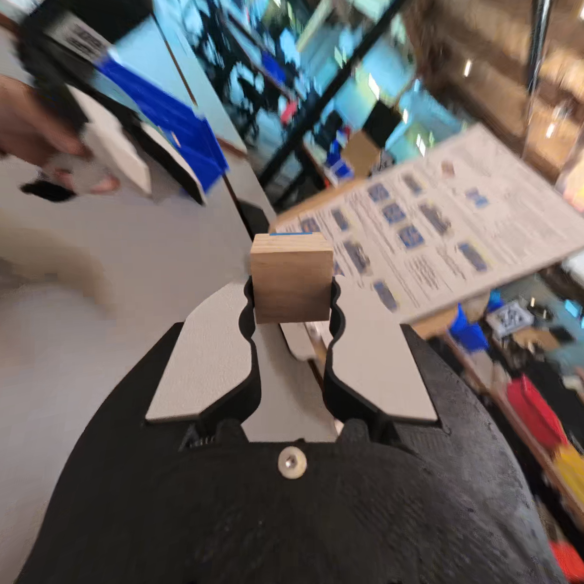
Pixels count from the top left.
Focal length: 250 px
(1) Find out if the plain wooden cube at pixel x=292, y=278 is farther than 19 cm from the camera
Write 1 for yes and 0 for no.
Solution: 0
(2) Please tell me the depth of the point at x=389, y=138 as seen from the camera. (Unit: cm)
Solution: 167.6 cm
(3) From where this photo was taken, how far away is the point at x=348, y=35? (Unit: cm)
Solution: 493.0 cm
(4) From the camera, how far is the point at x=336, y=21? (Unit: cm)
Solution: 483.6 cm
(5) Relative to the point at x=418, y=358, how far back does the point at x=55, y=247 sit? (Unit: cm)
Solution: 23.5 cm
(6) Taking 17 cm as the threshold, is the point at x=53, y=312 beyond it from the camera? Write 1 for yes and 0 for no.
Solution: 1
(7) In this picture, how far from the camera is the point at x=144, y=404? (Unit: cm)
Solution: 6.5 cm
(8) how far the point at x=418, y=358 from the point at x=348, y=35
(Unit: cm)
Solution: 718.1 cm
